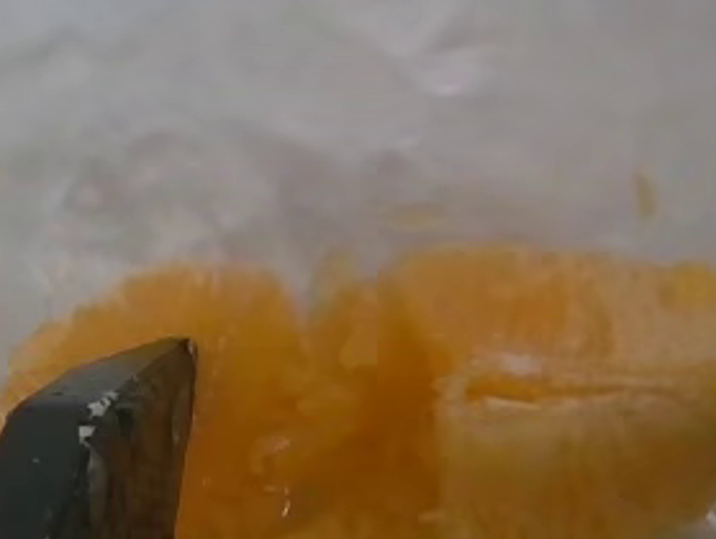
Query: Tell me the distance from the camera to the spot at (599, 324). Answer in centimetres. Roughly is fine. Don't use digits.
Result: Nine centimetres.
Query: Tell me the distance from the camera to the spot at (378, 26). Answer in centimetres. Roughly is fine. Don't use digits.
Result: Fourteen centimetres.
Query: Tell me the distance from the camera to the spot at (606, 222). Answer in centimetres. Roughly is fine. Don't use digits.
Result: Thirteen centimetres.
Query: Tell me the distance from the camera to the spot at (540, 476). Answer in centimetres. Roughly is fine. Don't use digits.
Result: Nine centimetres.
Query: Tell me the distance from the camera to the spot at (39, 537). Answer in centimetres. Roughly is fine. Don't use digits.
Result: Six centimetres.
Query: Tell me the distance from the camera to the spot at (257, 404). Answer in centimetres. Roughly is fine. Don't use digits.
Result: Eleven centimetres.
Query: Roughly how far is the spot at (39, 537) from the spot at (378, 26) in the actual scene? Answer in centimetres. Roughly is fine. Don't use digits.
Result: Ten centimetres.
Query: Tell me the distance from the camera to the spot at (327, 373). Answer in centimetres. Roughly is fine. Don't use digits.
Result: Ten centimetres.
